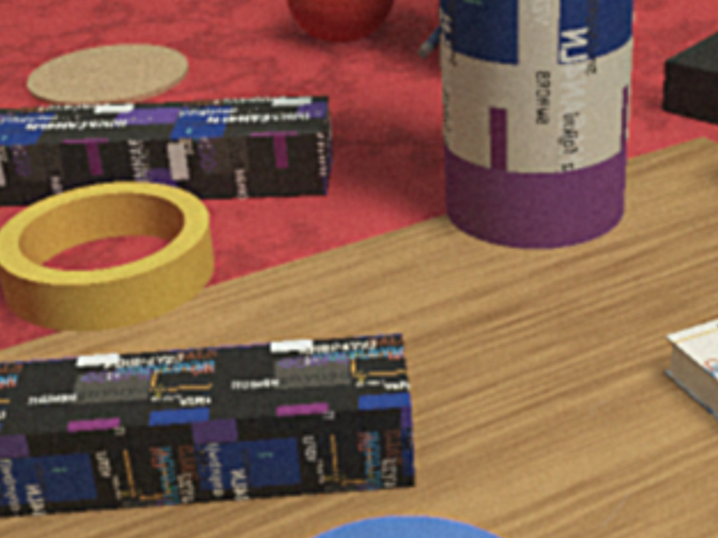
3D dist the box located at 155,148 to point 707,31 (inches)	15.7
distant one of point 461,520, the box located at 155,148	box located at 155,148
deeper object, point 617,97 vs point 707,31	point 707,31
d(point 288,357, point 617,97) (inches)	8.2
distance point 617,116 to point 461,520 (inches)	8.8
